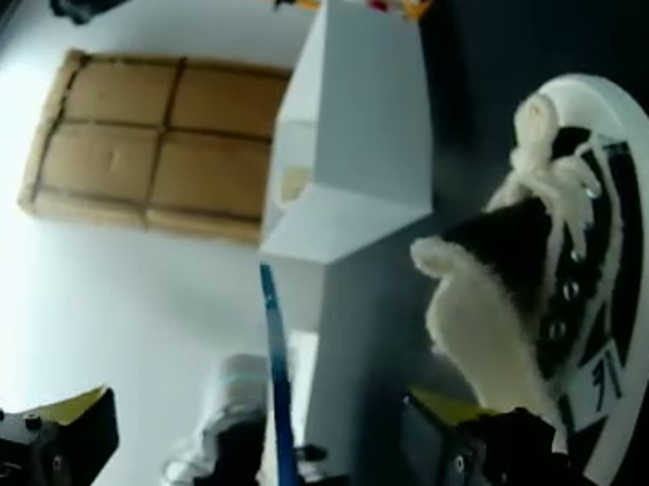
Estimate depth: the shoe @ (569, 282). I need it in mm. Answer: The camera is 138 mm from the shoe @ (569, 282).
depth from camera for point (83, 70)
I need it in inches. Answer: About 56.0 in.
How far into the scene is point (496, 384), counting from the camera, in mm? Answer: About 196 mm from the camera.
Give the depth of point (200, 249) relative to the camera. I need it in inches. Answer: About 60.1 in.
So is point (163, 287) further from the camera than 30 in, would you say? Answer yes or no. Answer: yes
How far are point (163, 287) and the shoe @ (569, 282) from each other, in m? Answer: Approximately 1.532 m.
